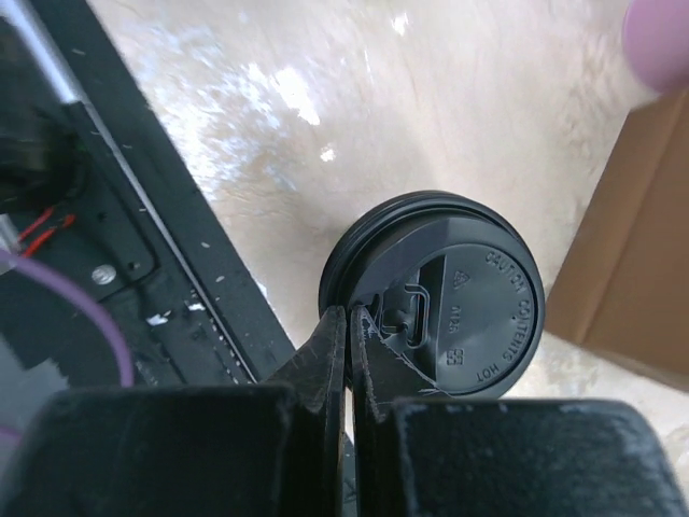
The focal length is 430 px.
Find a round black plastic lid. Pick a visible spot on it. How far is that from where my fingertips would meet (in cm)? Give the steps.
Where the fingertips would meet: at (349, 316), depth ≈ 14.9 cm
Round black plastic lid: at (446, 279), depth ≈ 13.9 cm
Forward = object depth − fingertip depth = 13.9 − 14.9 = -1.0 cm
Right of the fingertips ≈ 3.2 cm
Down from the fingertips ≈ -1.3 cm
Total distance = √(forward² + right² + down²) = √((-1.0)² + 3.2² + (-1.3)²) = 3.6 cm
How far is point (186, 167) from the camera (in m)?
0.32
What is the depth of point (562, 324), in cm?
33.0
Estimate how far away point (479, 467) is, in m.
0.03
